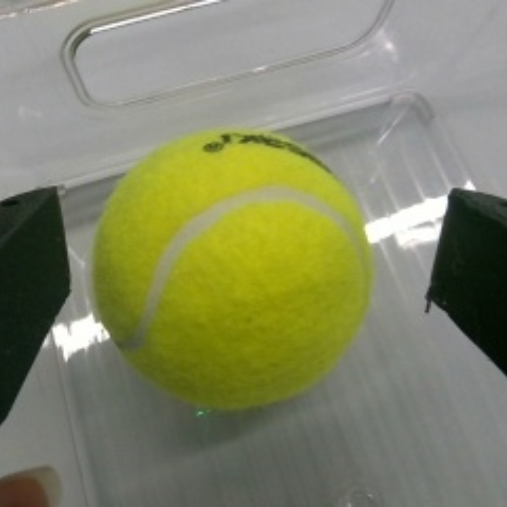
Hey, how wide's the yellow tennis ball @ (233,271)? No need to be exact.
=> Around 6 cm across.
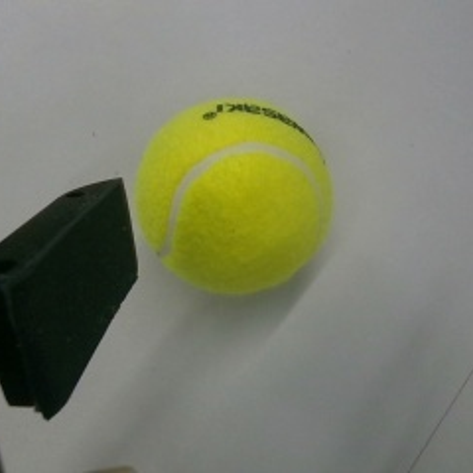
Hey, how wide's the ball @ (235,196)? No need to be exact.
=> Around 6 cm across.
